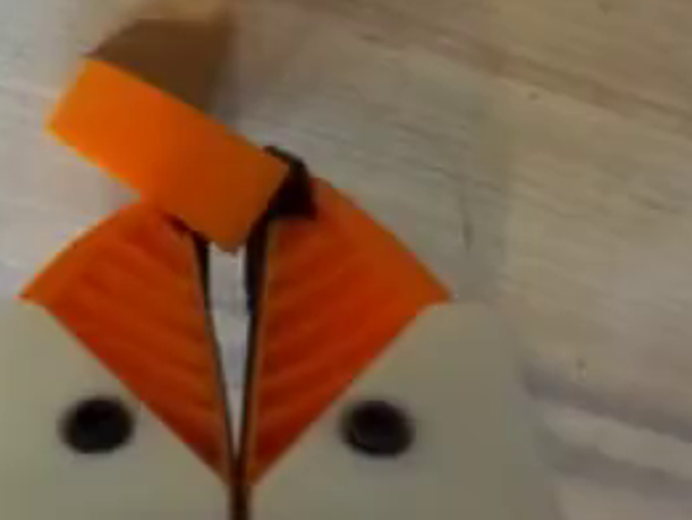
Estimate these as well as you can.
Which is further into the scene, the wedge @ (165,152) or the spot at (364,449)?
wedge @ (165,152)
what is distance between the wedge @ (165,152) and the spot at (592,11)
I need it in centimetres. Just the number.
14.7
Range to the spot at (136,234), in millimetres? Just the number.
183
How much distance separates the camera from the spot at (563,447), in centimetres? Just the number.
33.3
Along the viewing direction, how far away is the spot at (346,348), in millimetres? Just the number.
161
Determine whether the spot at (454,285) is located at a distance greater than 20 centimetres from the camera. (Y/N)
Y
